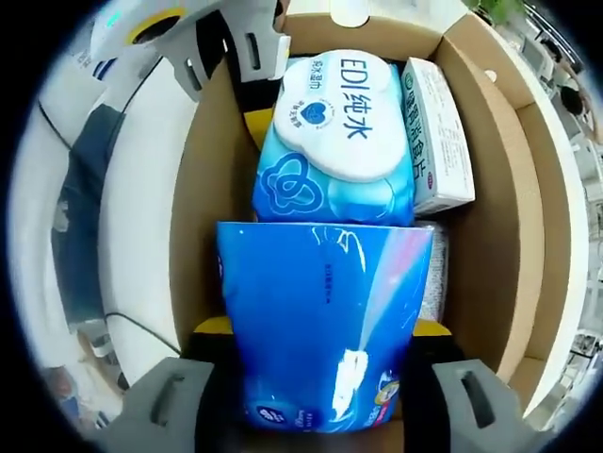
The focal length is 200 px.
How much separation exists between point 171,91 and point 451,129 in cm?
34.4

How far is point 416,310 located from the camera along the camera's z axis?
74 millimetres

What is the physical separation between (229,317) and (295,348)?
3.2 cm

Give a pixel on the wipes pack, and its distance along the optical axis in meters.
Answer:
(339, 131), 0.093 meters

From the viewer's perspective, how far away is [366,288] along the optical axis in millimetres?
70

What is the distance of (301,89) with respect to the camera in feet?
0.32

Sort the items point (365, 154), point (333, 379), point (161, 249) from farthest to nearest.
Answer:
point (161, 249), point (365, 154), point (333, 379)

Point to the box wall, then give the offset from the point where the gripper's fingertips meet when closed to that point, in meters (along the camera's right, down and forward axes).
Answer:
(193,189), offset (-0.067, -0.074, -0.050)

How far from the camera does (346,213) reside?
104 mm

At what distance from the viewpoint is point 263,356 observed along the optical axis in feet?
0.23

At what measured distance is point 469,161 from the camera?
0.09 metres

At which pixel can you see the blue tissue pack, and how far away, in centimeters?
(324, 311), 7.0 centimeters

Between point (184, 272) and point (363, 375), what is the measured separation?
9.0 centimetres

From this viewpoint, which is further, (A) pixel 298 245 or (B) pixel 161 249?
(B) pixel 161 249

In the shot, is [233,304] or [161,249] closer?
[233,304]

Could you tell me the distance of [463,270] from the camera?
9.6 cm

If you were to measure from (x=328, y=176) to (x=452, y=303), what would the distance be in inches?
4.40

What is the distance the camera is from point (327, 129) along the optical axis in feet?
0.31

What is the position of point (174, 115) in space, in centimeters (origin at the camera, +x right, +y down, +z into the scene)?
(-17.9, -14.6, 17.5)

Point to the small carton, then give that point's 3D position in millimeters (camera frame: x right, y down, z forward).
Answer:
(438, 131), at (71, -56, 88)

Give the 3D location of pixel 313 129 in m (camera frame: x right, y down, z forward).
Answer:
(-0.001, -0.052, 0.094)
